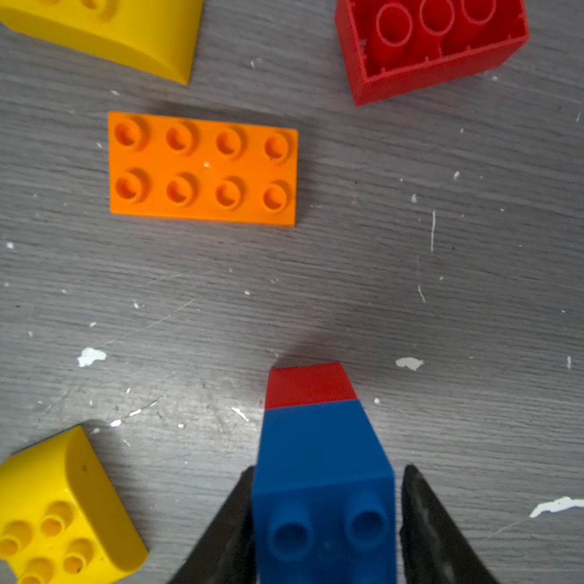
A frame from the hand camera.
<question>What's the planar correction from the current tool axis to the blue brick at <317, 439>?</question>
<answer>The lateral and vertical move bringing the gripper in line with the blue brick at <317, 439> is 5 mm to the left and 22 mm up.</answer>
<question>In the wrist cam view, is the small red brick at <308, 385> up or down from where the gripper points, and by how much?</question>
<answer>In the gripper frame, the vertical correction needed to align with the small red brick at <308, 385> is 10 mm up.</answer>
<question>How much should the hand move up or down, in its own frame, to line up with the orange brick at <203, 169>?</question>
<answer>Aligning the fingers with the orange brick at <203, 169>, as seen in the wrist camera, takes a vertical move of 74 mm up.</answer>
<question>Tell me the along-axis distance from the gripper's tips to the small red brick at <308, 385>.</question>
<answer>Depth-wise, along the approach, the small red brick at <308, 385> lies in front of the fingers by 27 mm.</answer>
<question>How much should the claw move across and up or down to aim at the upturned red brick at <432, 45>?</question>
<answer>For a straight-on approach to the upturned red brick at <432, 45>, shift the end effector 32 mm to the right and 110 mm up.</answer>
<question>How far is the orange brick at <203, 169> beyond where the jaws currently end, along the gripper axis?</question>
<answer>The approach depth from the fingertips to the orange brick at <203, 169> is about 52 mm.</answer>
